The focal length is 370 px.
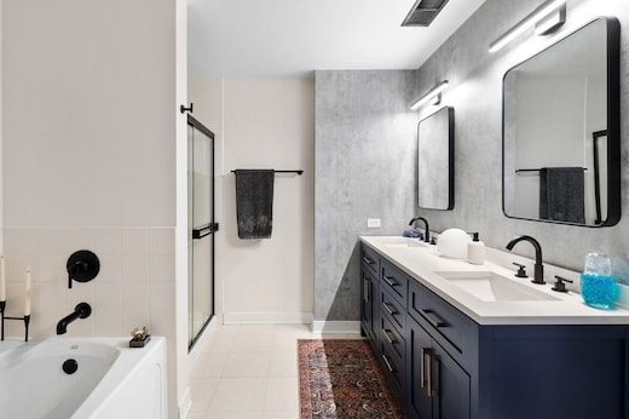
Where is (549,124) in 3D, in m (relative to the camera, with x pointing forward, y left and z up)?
(1.74, -1.05, 0.39)

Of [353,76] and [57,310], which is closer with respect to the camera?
[57,310]

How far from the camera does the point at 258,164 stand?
145 inches

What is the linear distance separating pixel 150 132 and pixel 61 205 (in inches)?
25.2

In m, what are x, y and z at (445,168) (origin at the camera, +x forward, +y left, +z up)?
(2.86, -0.97, 0.31)

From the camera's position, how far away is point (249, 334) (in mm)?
3444

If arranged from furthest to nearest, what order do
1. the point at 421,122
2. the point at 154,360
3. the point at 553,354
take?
1. the point at 421,122
2. the point at 154,360
3. the point at 553,354

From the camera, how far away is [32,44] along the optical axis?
197 cm

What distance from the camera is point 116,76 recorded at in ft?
6.58

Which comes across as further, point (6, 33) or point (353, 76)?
point (353, 76)

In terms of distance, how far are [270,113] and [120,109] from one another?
1.84m

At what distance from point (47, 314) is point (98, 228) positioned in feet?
1.83

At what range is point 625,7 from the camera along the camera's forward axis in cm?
138

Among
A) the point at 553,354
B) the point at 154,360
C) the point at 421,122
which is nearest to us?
the point at 553,354

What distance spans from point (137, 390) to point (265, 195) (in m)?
2.17

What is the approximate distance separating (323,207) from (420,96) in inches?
51.0

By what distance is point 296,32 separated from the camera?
104 inches

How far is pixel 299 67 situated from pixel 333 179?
41.8 inches

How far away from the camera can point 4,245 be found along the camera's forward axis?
6.54 ft

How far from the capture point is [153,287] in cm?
205

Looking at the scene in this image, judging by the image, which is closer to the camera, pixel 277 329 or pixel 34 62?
pixel 34 62

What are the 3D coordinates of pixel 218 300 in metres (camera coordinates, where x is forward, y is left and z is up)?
(3.68, 0.96, -0.90)

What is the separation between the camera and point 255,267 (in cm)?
372
